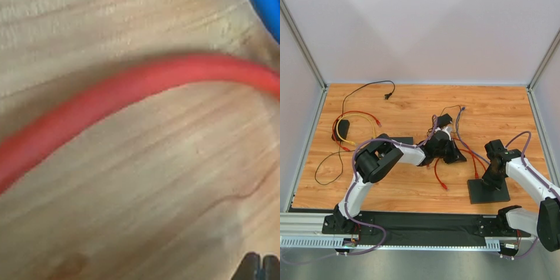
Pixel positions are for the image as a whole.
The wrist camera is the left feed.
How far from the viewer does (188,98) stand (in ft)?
0.417

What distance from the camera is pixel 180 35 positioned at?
0.398ft

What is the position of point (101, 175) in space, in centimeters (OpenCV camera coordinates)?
(-0.7, 0.7, 11.4)

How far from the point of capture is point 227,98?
137 millimetres

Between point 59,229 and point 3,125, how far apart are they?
0.077 ft

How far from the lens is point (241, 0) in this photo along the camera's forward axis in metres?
0.134

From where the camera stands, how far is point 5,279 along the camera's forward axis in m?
0.104

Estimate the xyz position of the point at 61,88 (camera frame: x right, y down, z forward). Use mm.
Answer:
(-13, -9, 104)

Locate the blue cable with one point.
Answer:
(269,9)

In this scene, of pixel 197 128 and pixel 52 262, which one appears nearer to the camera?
pixel 52 262

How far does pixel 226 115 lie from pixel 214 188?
0.019m

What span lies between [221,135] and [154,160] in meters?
0.023

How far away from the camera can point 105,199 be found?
4.57 inches

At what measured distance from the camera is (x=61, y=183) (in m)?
0.108

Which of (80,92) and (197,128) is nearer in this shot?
(80,92)

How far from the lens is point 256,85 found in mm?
140
